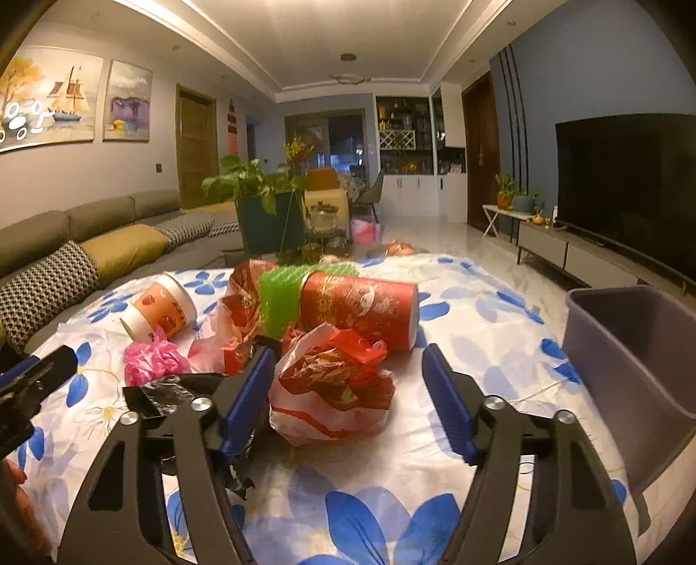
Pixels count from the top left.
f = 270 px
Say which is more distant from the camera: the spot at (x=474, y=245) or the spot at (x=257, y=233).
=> The spot at (x=474, y=245)
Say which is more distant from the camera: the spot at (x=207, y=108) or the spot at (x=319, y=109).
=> The spot at (x=319, y=109)
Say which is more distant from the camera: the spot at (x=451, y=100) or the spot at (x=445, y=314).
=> The spot at (x=451, y=100)
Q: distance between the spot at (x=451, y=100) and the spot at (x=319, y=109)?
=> 2.41 metres
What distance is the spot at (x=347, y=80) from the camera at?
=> 3.00 metres
